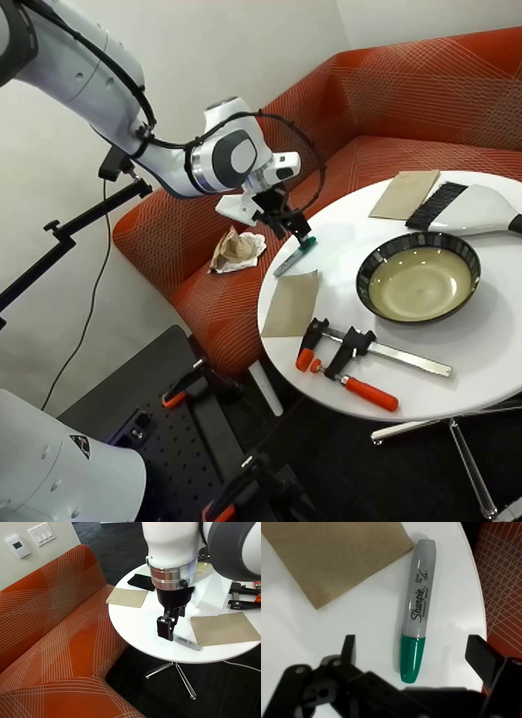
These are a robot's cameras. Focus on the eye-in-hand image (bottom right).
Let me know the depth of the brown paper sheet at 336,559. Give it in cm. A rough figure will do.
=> approx. 19 cm
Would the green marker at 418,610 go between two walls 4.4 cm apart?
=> yes
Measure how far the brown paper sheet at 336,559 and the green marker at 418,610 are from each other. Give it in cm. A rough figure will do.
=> approx. 9 cm
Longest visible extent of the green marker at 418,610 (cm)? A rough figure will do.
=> approx. 14 cm
